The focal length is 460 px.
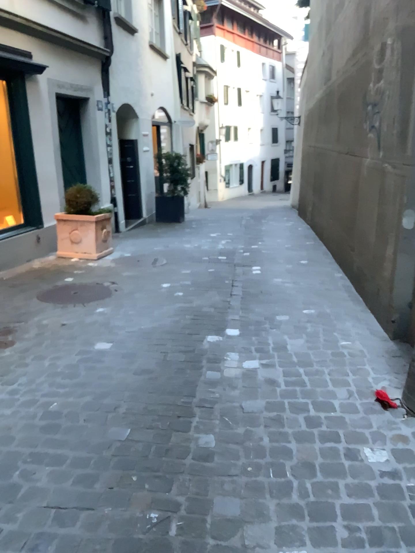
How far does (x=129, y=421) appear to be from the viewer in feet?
7.21

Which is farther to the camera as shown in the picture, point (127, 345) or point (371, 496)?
point (127, 345)

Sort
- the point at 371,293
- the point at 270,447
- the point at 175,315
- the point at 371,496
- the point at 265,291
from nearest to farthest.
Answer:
the point at 371,496 < the point at 270,447 < the point at 371,293 < the point at 175,315 < the point at 265,291

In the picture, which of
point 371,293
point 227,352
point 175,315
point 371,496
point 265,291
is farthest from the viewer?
point 265,291

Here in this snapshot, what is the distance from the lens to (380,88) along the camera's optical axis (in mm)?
3260

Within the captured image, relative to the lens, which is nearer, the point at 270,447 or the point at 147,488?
the point at 147,488

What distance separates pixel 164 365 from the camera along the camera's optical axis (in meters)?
2.82

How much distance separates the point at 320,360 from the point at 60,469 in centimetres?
161

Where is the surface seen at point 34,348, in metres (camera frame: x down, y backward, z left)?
(0.51, -3.07, 1.14)

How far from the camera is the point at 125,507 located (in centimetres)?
165

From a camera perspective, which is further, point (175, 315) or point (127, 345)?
point (175, 315)

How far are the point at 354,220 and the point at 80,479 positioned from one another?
334 cm

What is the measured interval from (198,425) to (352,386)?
0.87 m

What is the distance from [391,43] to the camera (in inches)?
120

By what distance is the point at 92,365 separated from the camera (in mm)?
2803

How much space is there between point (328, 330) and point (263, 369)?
76 centimetres

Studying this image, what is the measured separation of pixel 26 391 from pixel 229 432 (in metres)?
1.13

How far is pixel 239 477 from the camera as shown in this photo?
1814 millimetres

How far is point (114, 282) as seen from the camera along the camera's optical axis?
466cm

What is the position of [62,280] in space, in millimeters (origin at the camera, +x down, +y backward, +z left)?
(107, -4734, 1476)

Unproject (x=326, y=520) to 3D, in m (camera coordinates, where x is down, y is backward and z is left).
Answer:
(0.86, -1.59, -0.41)

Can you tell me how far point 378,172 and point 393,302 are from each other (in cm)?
96

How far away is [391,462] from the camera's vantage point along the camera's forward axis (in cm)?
187
